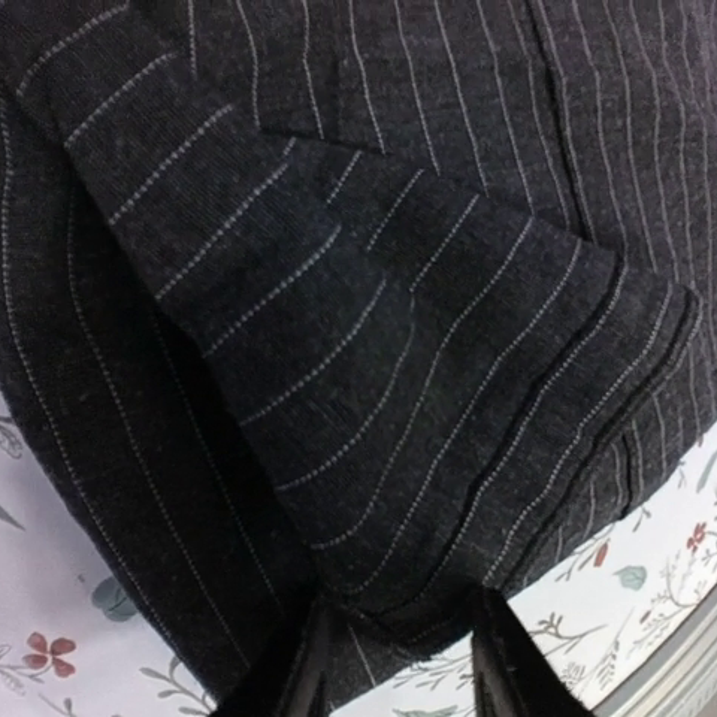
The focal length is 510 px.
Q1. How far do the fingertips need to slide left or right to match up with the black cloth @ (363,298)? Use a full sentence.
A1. Centering the tool tip on the black cloth @ (363,298) calls for a sideways translation of 0.6 centimetres to the left.

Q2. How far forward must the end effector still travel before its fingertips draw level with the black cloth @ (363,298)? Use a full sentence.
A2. In the gripper's forward direction, the gap from the tips to the black cloth @ (363,298) measures 1.0 centimetres.

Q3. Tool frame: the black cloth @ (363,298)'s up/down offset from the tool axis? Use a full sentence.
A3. Measured in the wrist cam image, the black cloth @ (363,298)'s vertical distance from the end effector's aim line is 6.2 centimetres up.

